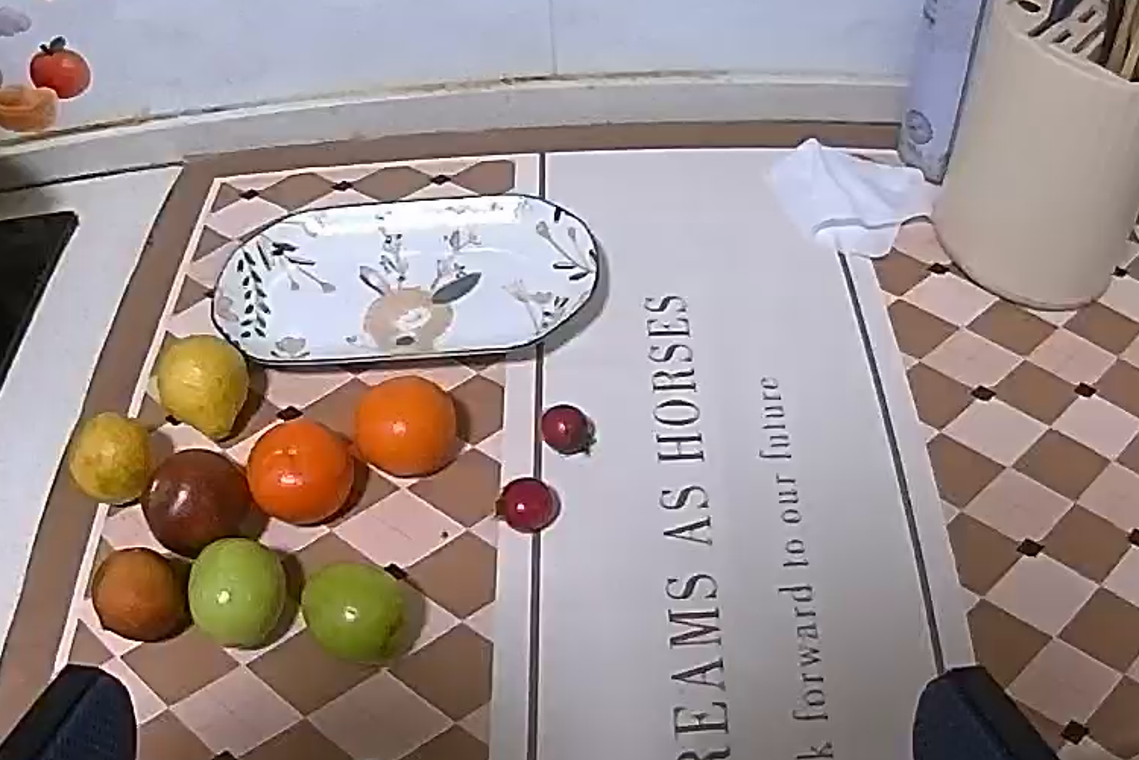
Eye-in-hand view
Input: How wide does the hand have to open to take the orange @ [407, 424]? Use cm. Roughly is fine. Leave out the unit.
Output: 6
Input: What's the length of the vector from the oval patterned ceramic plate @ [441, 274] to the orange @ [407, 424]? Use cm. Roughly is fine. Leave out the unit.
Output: 16
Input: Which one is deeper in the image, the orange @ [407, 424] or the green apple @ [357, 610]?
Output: orange
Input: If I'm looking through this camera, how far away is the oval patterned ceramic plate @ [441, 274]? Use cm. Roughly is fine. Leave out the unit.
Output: 67
